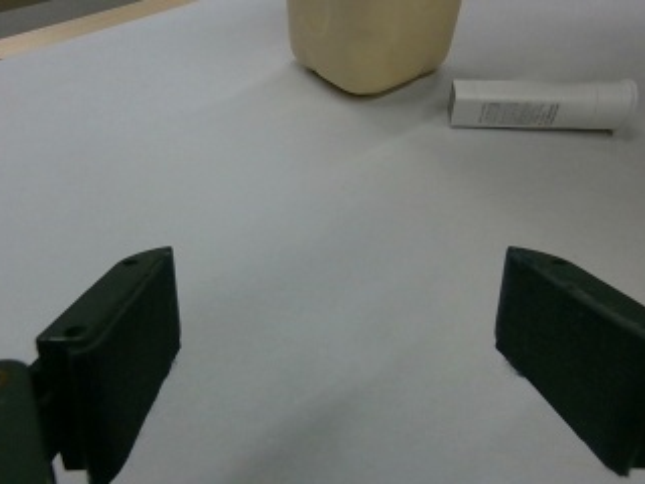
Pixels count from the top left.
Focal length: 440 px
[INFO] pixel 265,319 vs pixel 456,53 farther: pixel 456,53
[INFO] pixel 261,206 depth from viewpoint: 20.6 centimetres
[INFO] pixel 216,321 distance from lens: 16.4 centimetres
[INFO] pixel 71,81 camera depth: 28.5 centimetres
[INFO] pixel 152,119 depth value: 25.4 centimetres
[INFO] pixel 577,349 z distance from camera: 7.6 centimetres
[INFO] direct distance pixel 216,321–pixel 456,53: 25.7 centimetres
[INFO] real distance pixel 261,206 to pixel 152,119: 10.2 centimetres
